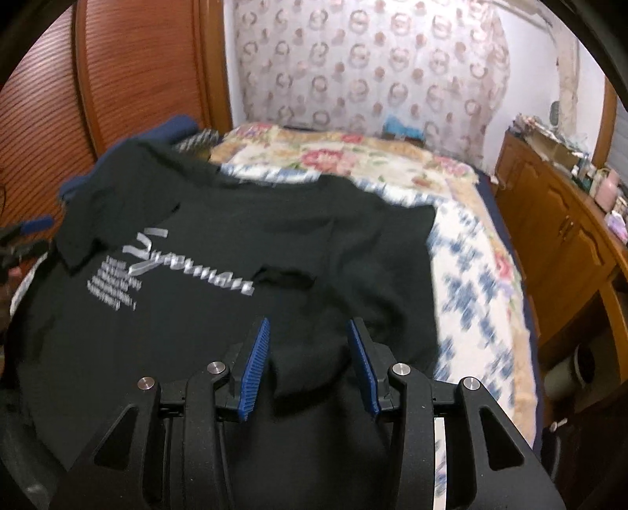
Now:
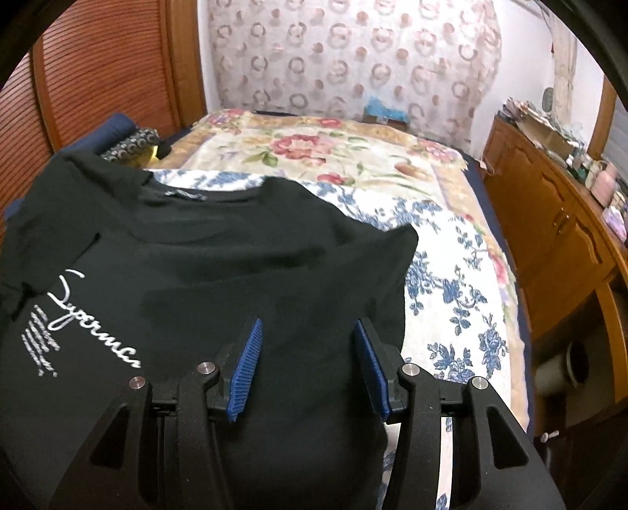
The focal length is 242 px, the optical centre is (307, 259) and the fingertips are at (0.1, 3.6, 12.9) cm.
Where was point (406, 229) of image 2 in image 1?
[428, 207]
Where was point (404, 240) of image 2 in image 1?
[422, 216]
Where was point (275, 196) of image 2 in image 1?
[331, 186]
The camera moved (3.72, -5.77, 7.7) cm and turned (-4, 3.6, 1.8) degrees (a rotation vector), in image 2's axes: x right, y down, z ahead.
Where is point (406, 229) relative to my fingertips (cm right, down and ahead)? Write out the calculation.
In image 1: (428, 207)
Lens distortion: too large to triangulate
Estimated depth ≈ 15.7 cm
Right of the camera ≈ 6.9 cm
Down from the camera ≈ -2.1 cm
From the fingertips = (right, down, depth) - fingertips = (6.9, -2.1, 15.7) - (0.1, 3.6, 12.9) = (6.8, -5.7, 2.8) cm
Would the fingertips close on that exact spot? no
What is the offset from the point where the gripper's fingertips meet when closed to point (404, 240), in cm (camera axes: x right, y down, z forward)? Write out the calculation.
In image 1: (422, 216)
Lens distortion: too large to triangulate
Estimated depth ≈ 15.1 cm
Right of the camera ≈ 6.4 cm
Down from the camera ≈ -1.3 cm
From the fingertips = (right, down, depth) - fingertips = (6.4, -1.3, 15.1) - (0.1, 3.6, 12.9) = (6.3, -4.9, 2.2) cm
Would the fingertips close on that exact spot? no
